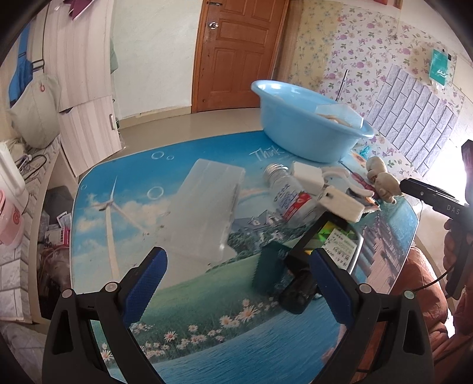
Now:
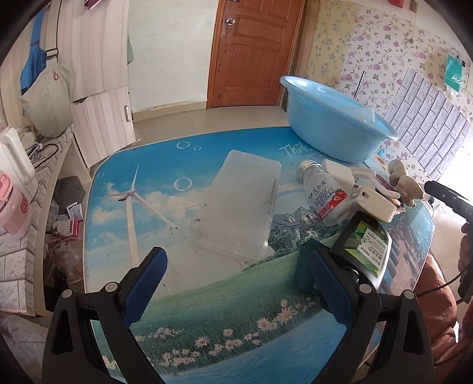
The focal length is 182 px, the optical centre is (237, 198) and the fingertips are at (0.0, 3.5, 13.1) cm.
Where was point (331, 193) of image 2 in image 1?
[294, 195]
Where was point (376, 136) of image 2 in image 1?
[349, 136]
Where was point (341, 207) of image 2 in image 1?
[305, 209]
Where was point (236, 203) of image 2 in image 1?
[196, 210]
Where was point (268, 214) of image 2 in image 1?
[226, 220]
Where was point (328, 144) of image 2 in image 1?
[300, 146]
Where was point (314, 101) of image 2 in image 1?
[283, 106]
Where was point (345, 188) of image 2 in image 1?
[312, 189]
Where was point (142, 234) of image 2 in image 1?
[119, 240]
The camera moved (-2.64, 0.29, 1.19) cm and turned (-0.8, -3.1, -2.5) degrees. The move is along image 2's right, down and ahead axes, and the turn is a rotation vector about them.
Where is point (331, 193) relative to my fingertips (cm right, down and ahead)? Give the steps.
Match in image 1: (294, 195)
Lens distortion: too large to triangulate
Depth ≈ 17.0 cm
Right of the camera ≈ 9.7 cm
Down from the camera ≈ -0.5 cm
Offset = (right, down, depth) - fingertips = (9.7, -0.5, 17.0) - (0.0, 3.5, 13.1) = (9.7, -4.0, 3.9) cm
Between the fingers? no
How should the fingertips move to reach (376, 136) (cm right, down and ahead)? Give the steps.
Match in image 1: (349, 136)
Lens distortion: too large to triangulate
Depth ≈ 19.8 cm
Right of the camera ≈ 20.3 cm
Down from the camera ≈ -9.0 cm
Offset = (right, down, depth) - fingertips = (20.3, -9.0, 19.8) - (0.0, 3.5, 13.1) = (20.3, -12.5, 6.7) cm
Between the fingers? no
